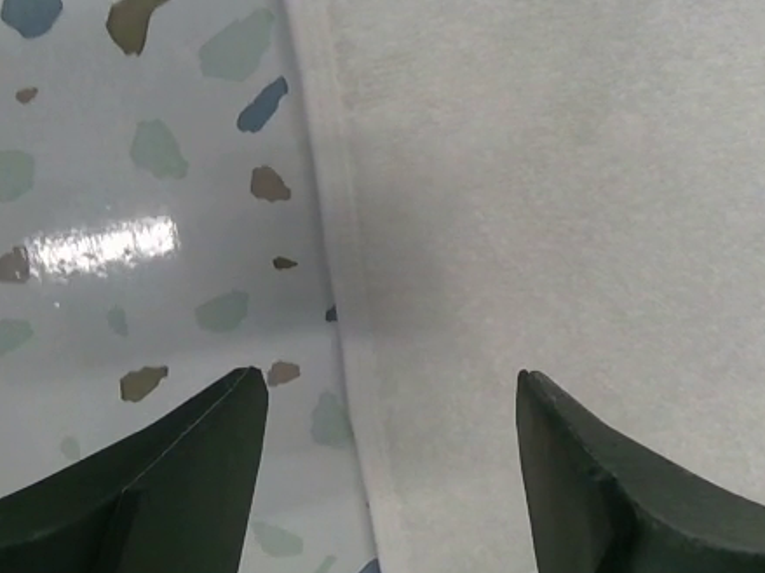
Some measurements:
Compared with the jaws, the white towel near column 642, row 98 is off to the right.
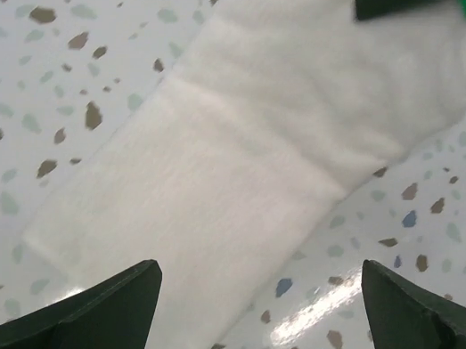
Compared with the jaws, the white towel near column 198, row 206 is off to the left.
